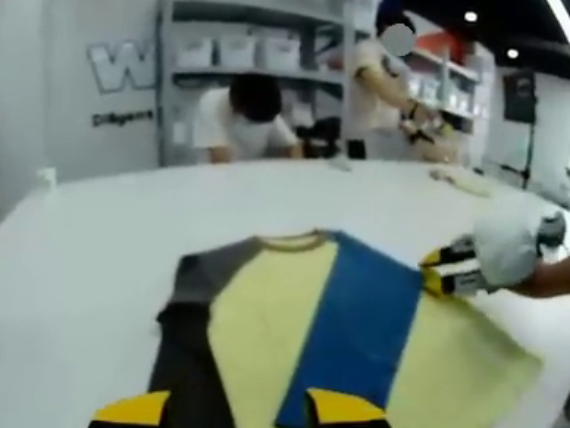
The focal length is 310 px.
Q1. Find the depth of pixel (256, 50). Tell me briefly.
A1. 2.23 m, roughly.

Q2. For this image, determine the depth of pixel (147, 68). Tell me briefly.
A2. Close to 2.29 m.

Q3. Give me the range from the camera to pixel (259, 319). Answer in a sentence.
A3. The camera is 0.34 m from pixel (259, 319).

